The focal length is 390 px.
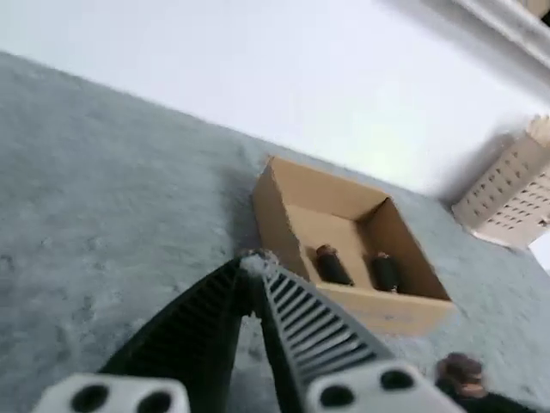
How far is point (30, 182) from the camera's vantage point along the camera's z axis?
27.5 cm

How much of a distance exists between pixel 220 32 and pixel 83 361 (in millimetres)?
328

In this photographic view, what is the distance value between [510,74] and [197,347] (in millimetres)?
549

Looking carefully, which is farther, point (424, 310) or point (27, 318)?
point (424, 310)

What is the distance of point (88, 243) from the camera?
261mm

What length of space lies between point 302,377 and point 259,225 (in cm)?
27.4

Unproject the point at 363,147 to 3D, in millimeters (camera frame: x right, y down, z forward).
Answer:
(122, -80, 531)

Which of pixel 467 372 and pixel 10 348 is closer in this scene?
pixel 467 372

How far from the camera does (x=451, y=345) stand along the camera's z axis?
0.367m

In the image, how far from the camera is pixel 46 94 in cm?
35.6

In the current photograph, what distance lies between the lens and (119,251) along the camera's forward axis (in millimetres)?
268

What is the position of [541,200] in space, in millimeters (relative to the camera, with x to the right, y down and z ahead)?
(375, -8, 545)

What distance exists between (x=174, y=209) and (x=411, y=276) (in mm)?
233

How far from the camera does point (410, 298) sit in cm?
30.8

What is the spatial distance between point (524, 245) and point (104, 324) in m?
0.625

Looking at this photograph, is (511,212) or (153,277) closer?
(153,277)

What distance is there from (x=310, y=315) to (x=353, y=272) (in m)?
0.290

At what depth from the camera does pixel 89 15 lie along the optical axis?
14.49 inches

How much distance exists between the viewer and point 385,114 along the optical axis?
19.76 inches

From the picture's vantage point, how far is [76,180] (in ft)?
0.976

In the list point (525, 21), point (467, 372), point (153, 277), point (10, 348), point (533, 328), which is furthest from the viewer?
point (533, 328)

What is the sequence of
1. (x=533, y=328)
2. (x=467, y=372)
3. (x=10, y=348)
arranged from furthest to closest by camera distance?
(x=533, y=328)
(x=10, y=348)
(x=467, y=372)

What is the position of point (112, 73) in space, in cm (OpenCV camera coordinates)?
(-17.0, -13.8, 40.8)
